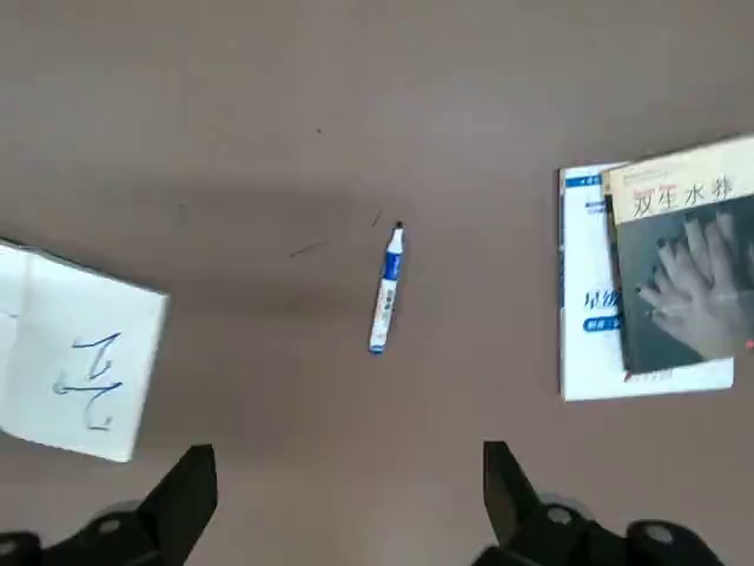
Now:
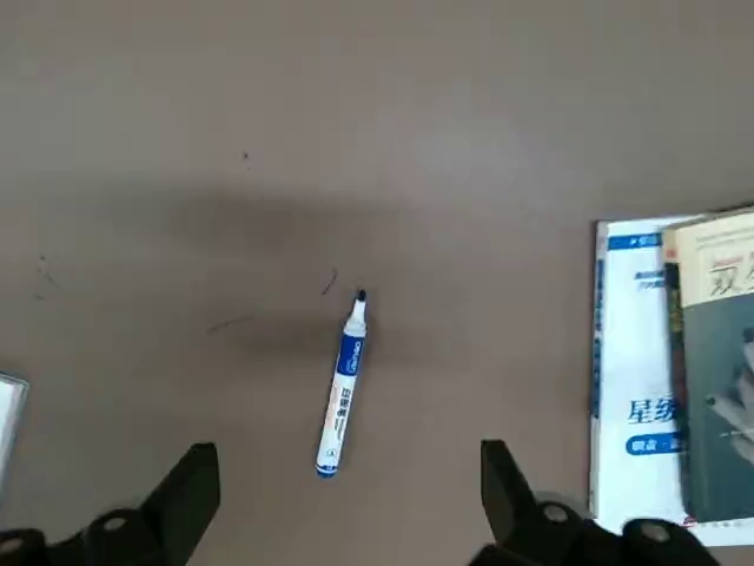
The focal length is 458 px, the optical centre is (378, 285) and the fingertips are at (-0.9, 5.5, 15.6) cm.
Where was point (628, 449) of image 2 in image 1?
[585, 328]
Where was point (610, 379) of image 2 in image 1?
[570, 278]
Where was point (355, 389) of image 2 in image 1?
[396, 290]
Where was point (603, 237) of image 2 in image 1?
[563, 179]
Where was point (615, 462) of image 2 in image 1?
[576, 338]
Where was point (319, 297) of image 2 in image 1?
[369, 228]
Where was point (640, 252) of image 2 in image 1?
[588, 189]
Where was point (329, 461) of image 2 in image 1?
[378, 342]
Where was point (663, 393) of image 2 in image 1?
[607, 286]
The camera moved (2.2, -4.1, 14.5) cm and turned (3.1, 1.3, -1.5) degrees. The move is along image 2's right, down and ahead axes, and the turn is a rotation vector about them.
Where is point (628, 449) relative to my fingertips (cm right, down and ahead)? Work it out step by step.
Same point in image 1: (585, 328)
Lens distortion: small
Without the rotation = (585, 328) rotated by (-3.1, -1.3, 1.5) degrees = (572, 358)
Parallax in y = 358 − 449 = -91 px
Pixels from centre = 358 − 285 = 73 px
Depth = (focal length × move down − pixels from centre × move ahead) / parallax = (458 × (-4.1) − 73 × 14.5) / (-91) = (-1877.8 − 1058.5) / (-91) = -2936.3 / (-91) = 32.3 cm
Right of the camera ≈ 17.8 cm
Down from the camera ≈ 11.8 cm
Offset = (right, down, depth) − fingertips = (17.8, 11.8, 32.3) − (-0.9, 5.5, 15.6) = (18.7, 6.3, 16.7) cm
Would closing now pinch that exact spot? no
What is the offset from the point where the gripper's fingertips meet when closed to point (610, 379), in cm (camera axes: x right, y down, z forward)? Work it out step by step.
Same point in image 1: (570, 278)
Lens distortion: small
Without the rotation = (570, 278) rotated by (-3.1, -1.3, 1.5) degrees = (558, 308)
Parallax in y = 308 − 379 = -71 px
Pixels from centre = 308 − 285 = 23 px
Depth = (focal length × move down − pixels from centre × move ahead) / parallax = (458 × (-4.1) − 23 × 14.5) / (-71) = (-1877.8 − 333.5) / (-71) = -2211.3 / (-71) = 31.1 cm
Right of the camera = (x − centre x) × depth / focal length = (610 − 378) × 31.1 / 458 = 15.8 cm
Down from the camera = (y − centre y) × depth / focal length = (379 − 285) × 31.1 / 458 = 6.4 cm
Offset = (right, down, depth) − fingertips = (15.8, 6.4, 31.1) − (-0.9, 5.5, 15.6) = (16.7, 0.9, 15.5) cm
Would closing now pinch that exact spot? no
